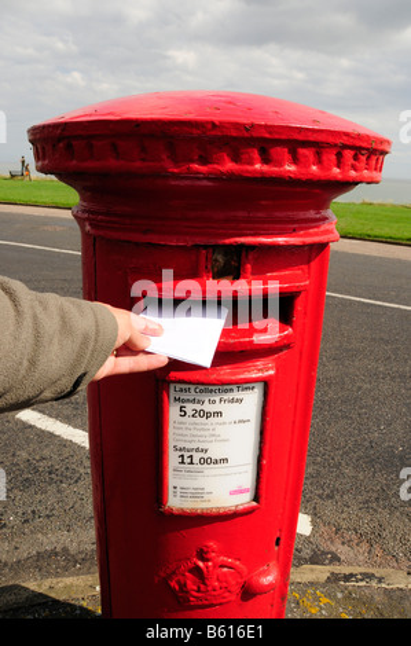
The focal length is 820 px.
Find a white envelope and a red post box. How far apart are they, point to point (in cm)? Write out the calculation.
White envelope: at (187, 331), depth ≈ 124.4 cm
Red post box: at (260, 377), depth ≈ 130.5 cm
Difference in the image plane ≈ 13.6 cm
Depth difference = 130.5 − 124.4 = 6.1 cm
Straight-line distance = √(difference in the image plane² + depth difference²) = √(13.6² + 6.1²) = 14.9 cm
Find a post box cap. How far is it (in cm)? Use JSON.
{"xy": [208, 138], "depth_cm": 110.9}
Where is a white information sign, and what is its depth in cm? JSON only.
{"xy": [213, 444], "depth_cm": 134.8}
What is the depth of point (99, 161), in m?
1.154
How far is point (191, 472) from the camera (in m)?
1.359
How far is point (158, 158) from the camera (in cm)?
112.6
